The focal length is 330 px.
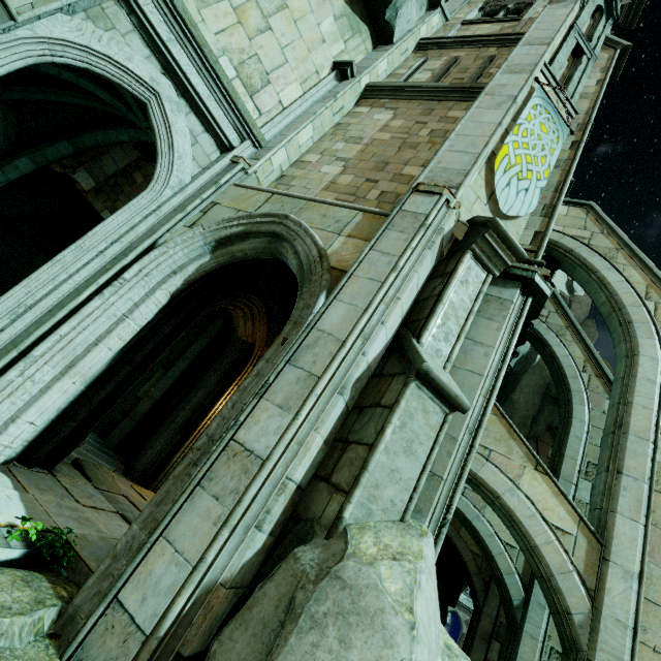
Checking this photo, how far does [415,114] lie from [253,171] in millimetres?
4376

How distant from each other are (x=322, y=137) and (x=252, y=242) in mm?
4360

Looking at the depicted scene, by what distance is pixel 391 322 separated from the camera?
411cm

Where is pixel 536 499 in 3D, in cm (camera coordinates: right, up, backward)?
(444, -364, -712)

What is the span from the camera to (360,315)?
12.6ft

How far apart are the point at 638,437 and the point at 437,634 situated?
770 centimetres

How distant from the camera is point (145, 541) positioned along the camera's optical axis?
284 centimetres

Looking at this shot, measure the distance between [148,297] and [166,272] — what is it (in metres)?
0.54

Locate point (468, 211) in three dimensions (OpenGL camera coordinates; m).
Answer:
(2.27, 1.96, -5.44)

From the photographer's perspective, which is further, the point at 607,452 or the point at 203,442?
the point at 607,452

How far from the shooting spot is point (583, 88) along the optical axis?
8789 millimetres

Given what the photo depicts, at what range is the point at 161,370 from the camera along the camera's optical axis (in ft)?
36.0

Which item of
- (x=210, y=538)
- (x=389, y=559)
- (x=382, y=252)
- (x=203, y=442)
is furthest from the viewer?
(x=382, y=252)

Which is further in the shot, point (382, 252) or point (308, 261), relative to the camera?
point (308, 261)

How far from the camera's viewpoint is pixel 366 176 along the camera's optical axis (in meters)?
6.84

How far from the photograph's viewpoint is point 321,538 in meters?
2.86

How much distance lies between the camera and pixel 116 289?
5.13 metres

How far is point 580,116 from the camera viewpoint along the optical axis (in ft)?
26.3

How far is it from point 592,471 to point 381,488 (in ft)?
37.8

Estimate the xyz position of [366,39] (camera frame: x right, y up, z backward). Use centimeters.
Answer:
(104, 847, -962)

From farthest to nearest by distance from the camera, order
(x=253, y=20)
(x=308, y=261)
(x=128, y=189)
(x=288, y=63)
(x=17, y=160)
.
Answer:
1. (x=128, y=189)
2. (x=17, y=160)
3. (x=288, y=63)
4. (x=253, y=20)
5. (x=308, y=261)

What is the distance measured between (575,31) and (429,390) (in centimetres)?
1191

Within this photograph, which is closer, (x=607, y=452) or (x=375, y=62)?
(x=607, y=452)
